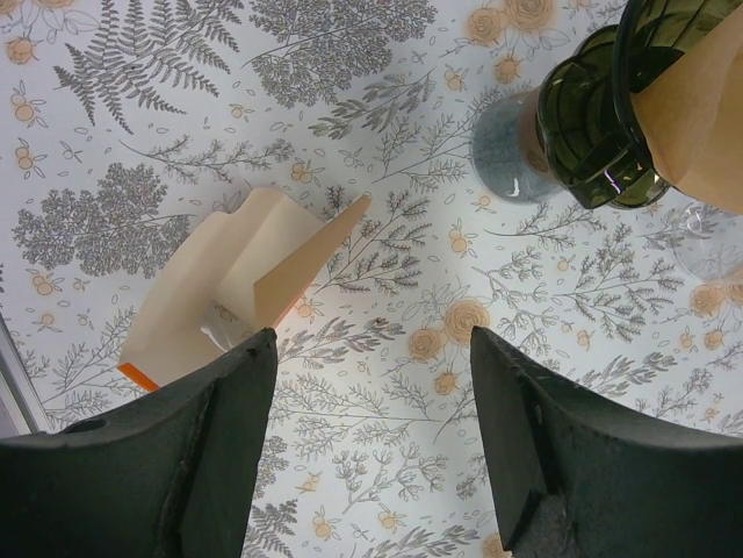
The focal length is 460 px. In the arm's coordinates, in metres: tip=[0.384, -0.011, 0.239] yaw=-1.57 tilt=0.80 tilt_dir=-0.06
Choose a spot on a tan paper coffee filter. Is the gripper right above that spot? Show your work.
Tan paper coffee filter: at (690, 109)
Where the gripper would land: (357, 287)
Offset right in the image ≈ 0.105 m
Offset up in the image ≈ 0.076 m
Image right, in the arm's axes = (cos(yaw), sin(yaw)) = (cos(-1.57), sin(-1.57)) = (0.001, -1.000)
Image up, in the arm's axes = (-sin(yaw), cos(yaw)) = (1.000, 0.001)
Move = offset right × image right + offset up × image up = 0.105 × (0.001, -1.000) + 0.076 × (1.000, 0.001) = (0.076, -0.105) m
New position = tip + move = (0.384, -0.011) + (0.076, -0.105) = (0.460, -0.116) m
Distance to move = √(0.076² + (-0.105)²) = 0.130 m
Lined up (within 0.02 m)? 0.130 ≥ 0.02, so no
